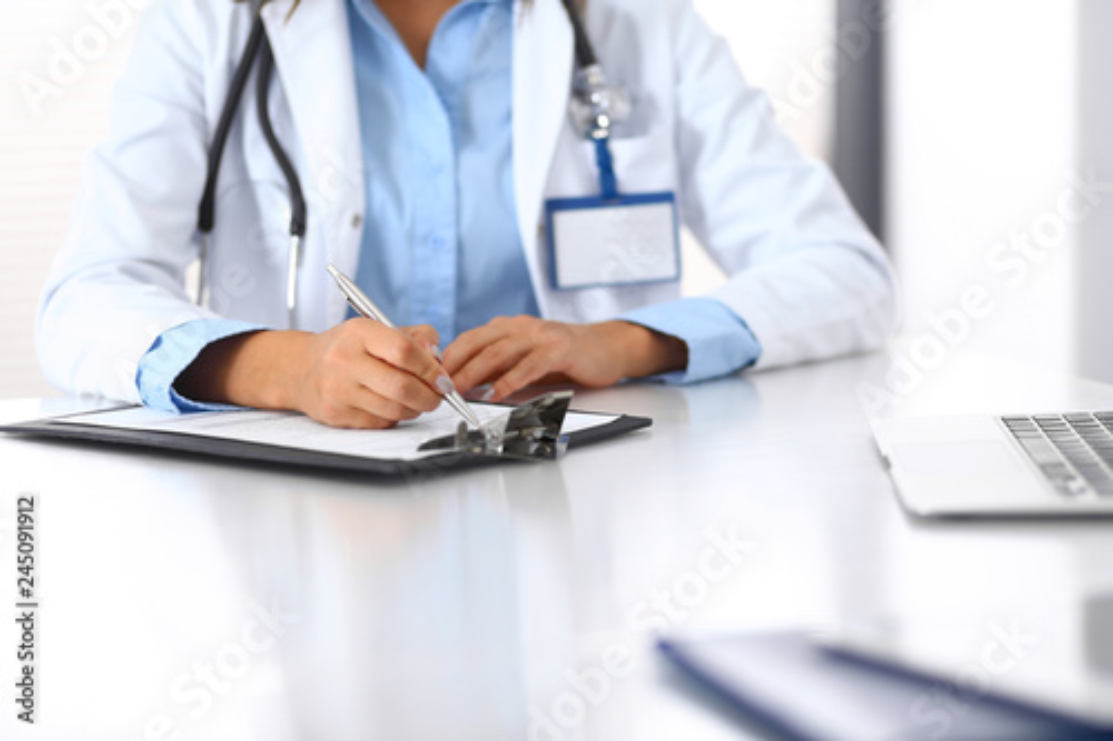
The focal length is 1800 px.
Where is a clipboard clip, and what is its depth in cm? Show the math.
Pixel: (515, 432)
Edges: (419, 448), (562, 421)
Size in pixels = √((562 − 419)² + (448 − 421)²) = 146 px
Real size ≈ 7.8 cm
Distance from the camera = focal length × real size ÷ size in pixels = 1800 × 7.8 ÷ 146 = 96.2 cm
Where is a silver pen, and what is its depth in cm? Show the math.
Pixel: (386, 321)
Edges: (330, 263), (481, 428)
Size in pixels = √((481 − 330)² + (428 − 263)²) = 224 px
Real size ≈ 13.0 cm
Distance from the camera = focal length × real size ÷ size in pixels = 1800 × 13.0 ÷ 224 = 104.5 cm
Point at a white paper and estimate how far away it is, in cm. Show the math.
Pixel: (312, 430)
Edges: (54, 421), (611, 421)
Size in pixels = 611 − 54 = 557 px
Real size ≈ 32.1 cm
Distance from the camera = focal length × real size ÷ size in pixels = 1800 × 32.1 ÷ 557 = 103.7 cm
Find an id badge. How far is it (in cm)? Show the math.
Pixel: (613, 241)
Edges: (550, 243), (680, 236)
Size in pixels = √((680 − 550)² + (243 − 236)²) = 130 px
Real size ≈ 10.6 cm
Distance from the camera = focal length × real size ÷ size in pixels = 1800 × 10.6 ÷ 130 = 146.8 cm
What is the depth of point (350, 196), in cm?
142.6
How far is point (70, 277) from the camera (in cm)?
131.4
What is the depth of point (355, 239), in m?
1.429
